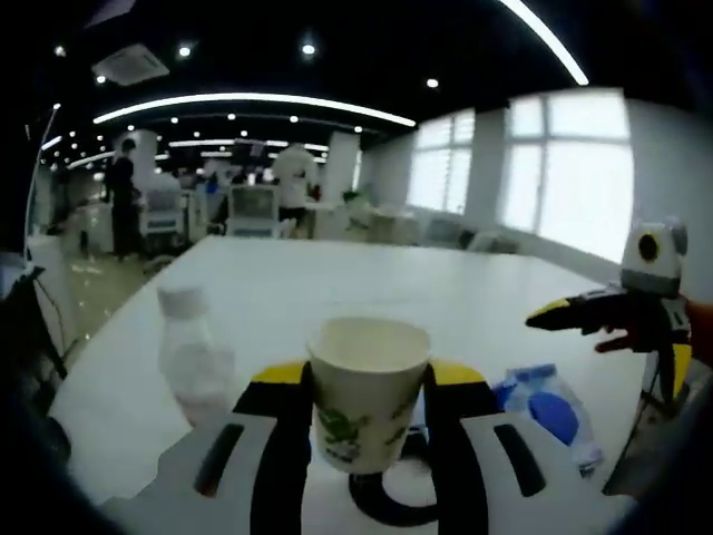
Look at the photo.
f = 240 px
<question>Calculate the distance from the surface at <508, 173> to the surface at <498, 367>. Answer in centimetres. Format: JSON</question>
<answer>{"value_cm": 292.9}</answer>
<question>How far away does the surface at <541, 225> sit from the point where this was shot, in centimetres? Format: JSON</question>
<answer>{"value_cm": 204.6}</answer>
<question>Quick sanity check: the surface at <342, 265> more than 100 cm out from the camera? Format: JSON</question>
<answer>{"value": false}</answer>
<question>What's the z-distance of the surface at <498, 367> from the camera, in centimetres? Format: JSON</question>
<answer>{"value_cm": 31.9}</answer>
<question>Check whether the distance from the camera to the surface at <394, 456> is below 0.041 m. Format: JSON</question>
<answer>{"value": false}</answer>
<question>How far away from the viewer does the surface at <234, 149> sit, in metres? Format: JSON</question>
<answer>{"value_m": 2.525}</answer>
